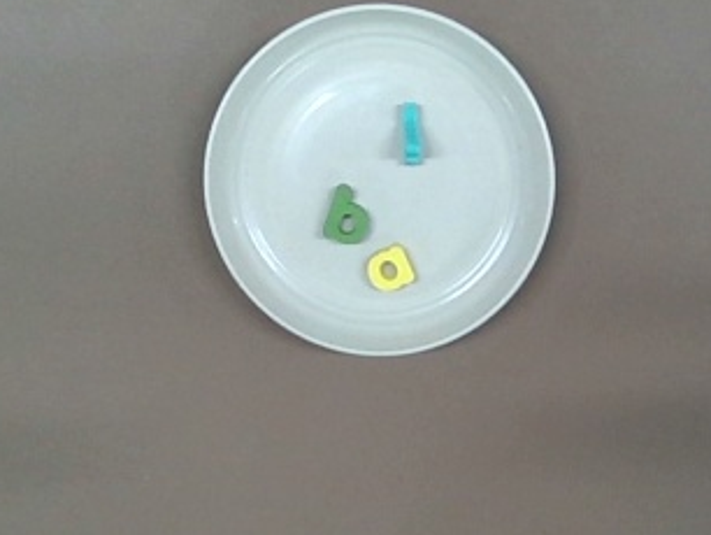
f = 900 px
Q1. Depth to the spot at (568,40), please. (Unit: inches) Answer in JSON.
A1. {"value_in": 20.1}

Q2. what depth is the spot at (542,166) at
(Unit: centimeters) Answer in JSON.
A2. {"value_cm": 50.4}

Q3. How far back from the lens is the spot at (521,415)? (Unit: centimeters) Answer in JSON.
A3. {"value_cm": 55.4}

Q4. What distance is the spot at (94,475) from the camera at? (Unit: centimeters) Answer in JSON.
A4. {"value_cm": 57.9}

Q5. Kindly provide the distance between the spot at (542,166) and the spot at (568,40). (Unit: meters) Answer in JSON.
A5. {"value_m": 0.074}

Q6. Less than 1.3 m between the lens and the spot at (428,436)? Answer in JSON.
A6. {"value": true}

